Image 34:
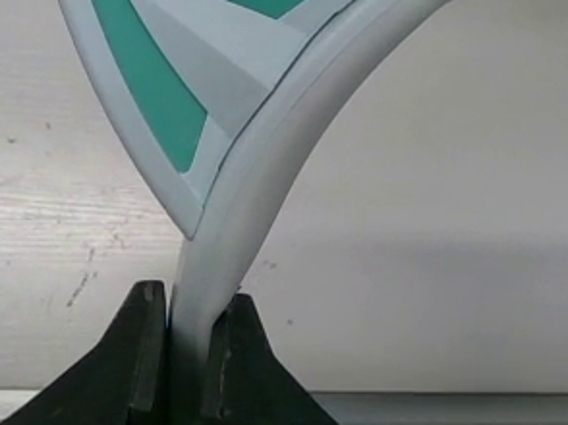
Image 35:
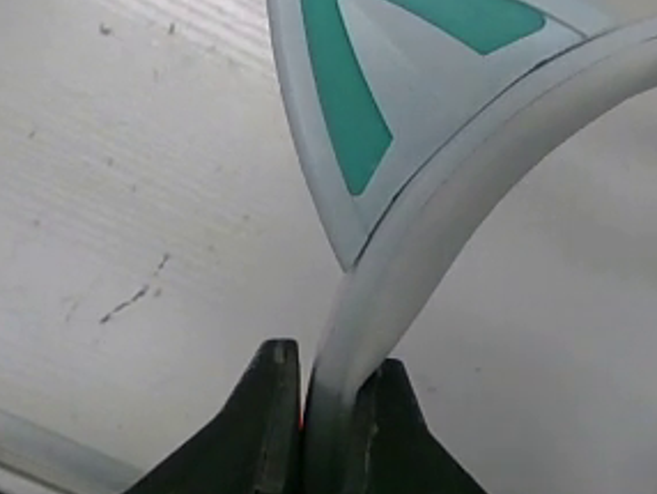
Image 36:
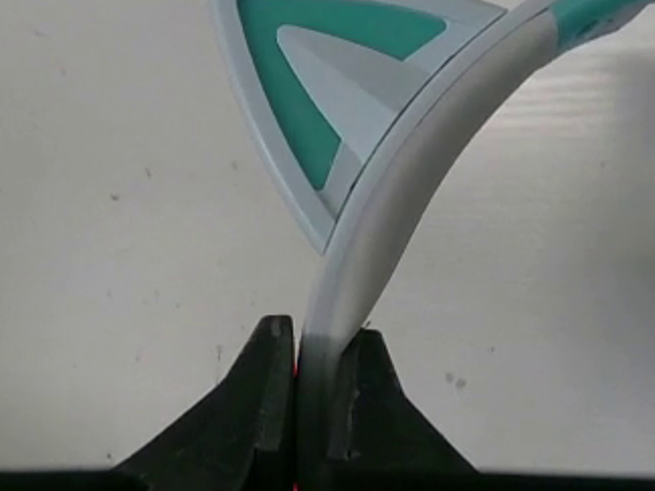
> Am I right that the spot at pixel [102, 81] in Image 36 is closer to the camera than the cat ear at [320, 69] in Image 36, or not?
no
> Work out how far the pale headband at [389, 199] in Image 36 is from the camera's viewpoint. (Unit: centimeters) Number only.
12.3
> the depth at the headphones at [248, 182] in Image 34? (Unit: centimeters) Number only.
12.2
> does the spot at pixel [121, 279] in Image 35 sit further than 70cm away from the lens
no
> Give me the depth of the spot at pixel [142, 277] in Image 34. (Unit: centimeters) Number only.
49.5
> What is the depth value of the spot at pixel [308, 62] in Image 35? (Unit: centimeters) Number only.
11.7
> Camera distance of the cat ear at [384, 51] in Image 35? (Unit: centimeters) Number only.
11.6
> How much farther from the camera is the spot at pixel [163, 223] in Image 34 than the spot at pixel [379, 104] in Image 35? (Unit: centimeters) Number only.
38.3
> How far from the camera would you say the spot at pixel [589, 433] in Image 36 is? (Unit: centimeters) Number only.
28.6
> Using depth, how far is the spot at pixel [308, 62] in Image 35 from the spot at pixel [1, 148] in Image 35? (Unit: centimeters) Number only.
27.7
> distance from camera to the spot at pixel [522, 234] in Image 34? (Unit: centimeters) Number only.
53.7
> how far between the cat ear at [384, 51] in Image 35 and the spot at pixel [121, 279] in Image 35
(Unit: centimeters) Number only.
27.0
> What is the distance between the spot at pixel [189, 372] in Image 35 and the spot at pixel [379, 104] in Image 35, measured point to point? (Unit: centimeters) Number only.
27.1
